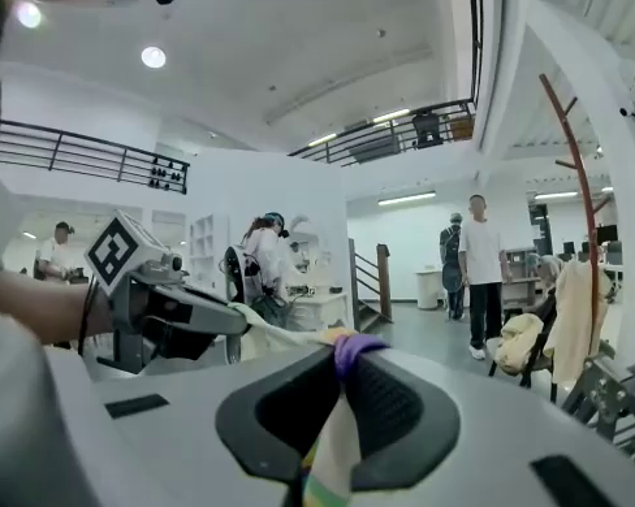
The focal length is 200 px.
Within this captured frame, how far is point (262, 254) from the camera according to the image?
1.287 metres

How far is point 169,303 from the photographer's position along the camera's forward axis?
16.7 centimetres

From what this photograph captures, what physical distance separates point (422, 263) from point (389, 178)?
183.9cm

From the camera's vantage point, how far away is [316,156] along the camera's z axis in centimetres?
394.0

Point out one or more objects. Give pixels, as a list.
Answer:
- striped cloth [336,438]

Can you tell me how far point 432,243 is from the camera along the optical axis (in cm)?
352.4

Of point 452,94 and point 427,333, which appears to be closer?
point 427,333

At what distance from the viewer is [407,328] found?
98.14 inches

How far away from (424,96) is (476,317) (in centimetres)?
584.3

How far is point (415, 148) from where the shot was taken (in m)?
2.801

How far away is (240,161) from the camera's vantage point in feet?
8.792

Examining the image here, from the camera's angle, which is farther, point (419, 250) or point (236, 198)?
point (419, 250)

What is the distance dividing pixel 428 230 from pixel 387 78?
12.995ft

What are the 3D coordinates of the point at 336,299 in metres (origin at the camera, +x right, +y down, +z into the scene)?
(0.152, 0.387, 1.612)

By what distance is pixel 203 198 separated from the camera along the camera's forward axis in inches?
124.66

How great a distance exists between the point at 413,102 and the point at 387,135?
9.993 feet

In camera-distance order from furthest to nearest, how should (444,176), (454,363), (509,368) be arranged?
(444,176), (454,363), (509,368)

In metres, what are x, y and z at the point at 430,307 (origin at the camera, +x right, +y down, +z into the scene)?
(2.052, 1.028, 3.198)
